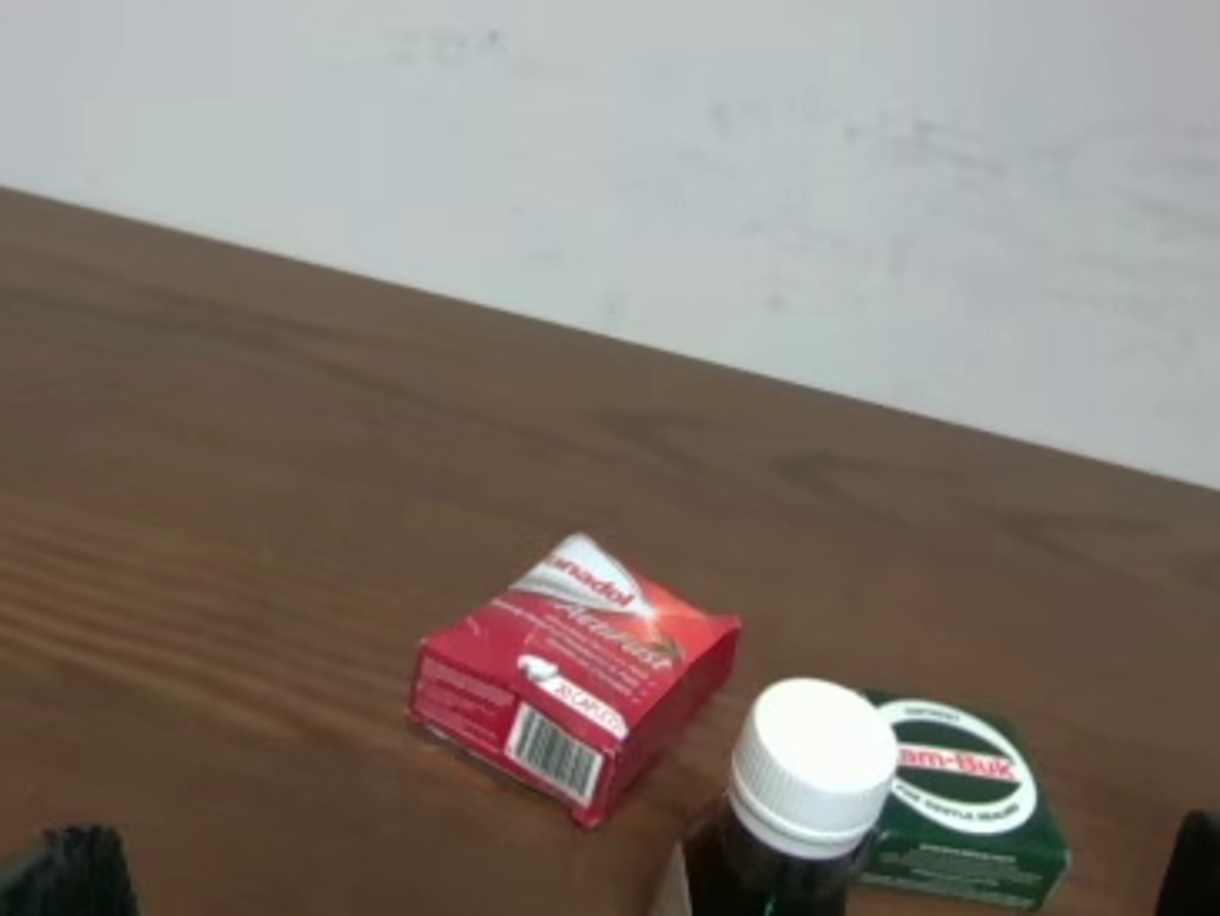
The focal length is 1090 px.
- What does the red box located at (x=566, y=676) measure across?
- approximately 0.071 m
